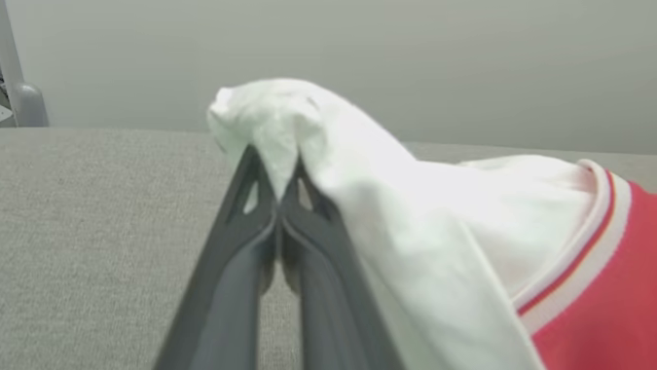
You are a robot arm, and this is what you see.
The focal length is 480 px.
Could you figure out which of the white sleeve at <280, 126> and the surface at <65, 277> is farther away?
The surface at <65, 277>

